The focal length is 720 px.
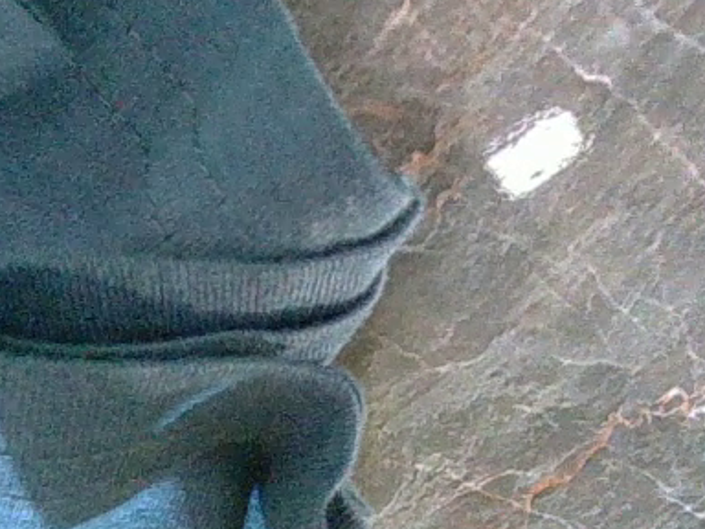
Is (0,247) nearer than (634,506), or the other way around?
(0,247)

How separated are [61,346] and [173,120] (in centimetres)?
2.5

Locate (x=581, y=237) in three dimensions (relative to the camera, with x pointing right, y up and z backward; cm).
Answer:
(2.6, 0.3, -8.3)

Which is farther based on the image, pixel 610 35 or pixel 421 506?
pixel 421 506

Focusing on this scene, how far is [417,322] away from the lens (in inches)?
3.37

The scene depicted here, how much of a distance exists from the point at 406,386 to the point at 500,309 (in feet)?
0.049

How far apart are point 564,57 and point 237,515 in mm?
62

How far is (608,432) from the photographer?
0.321 ft

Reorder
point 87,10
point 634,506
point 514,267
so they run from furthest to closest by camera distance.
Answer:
point 634,506, point 514,267, point 87,10

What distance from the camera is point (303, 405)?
3.02 inches

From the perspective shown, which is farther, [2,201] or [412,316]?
[412,316]

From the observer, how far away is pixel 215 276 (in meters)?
0.069

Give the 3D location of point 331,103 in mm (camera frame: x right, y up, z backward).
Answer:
(-2, 15, -67)

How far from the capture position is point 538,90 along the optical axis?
75 mm

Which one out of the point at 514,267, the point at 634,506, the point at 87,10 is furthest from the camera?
the point at 634,506

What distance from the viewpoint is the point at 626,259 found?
0.086 meters

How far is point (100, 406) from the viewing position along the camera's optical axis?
70 mm

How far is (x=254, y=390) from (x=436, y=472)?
3.6 centimetres

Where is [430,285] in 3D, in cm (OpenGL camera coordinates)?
(0.9, -0.3, -8.3)

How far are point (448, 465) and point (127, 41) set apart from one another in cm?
6.7

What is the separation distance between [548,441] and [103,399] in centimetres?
5.9

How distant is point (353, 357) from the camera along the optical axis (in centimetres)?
8.7

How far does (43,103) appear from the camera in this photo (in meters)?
0.062
